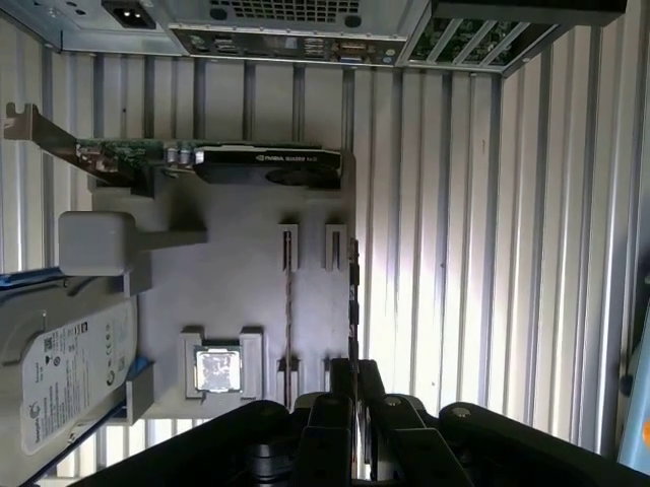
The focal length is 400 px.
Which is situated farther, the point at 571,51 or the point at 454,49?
the point at 571,51

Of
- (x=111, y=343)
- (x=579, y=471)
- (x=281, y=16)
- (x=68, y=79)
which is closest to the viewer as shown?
(x=579, y=471)

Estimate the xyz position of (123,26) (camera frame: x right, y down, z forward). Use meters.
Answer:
(-0.146, -0.159, 0.286)

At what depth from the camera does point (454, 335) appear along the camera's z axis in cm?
32.9

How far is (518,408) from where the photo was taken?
0.336 meters

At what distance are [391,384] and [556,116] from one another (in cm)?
25.5

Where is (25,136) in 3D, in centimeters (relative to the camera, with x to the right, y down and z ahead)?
(-14.4, -5.4, 19.1)

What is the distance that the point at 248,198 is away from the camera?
312 mm

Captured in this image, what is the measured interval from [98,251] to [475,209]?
268mm

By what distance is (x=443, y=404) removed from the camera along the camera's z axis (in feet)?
1.091

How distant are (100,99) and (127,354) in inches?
7.80

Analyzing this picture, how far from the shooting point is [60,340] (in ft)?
0.731

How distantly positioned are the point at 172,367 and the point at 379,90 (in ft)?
0.899

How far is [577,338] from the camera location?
0.334 metres

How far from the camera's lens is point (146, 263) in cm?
30.4

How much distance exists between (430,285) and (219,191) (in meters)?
0.183

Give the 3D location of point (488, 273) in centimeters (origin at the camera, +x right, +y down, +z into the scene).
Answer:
(13.2, 2.1, 32.7)

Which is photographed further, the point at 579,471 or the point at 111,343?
the point at 111,343

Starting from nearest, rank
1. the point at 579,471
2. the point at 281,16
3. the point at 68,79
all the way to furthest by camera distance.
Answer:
the point at 579,471
the point at 281,16
the point at 68,79

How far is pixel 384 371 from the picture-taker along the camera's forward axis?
328 mm

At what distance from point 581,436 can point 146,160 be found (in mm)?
406

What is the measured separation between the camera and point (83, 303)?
0.244 m
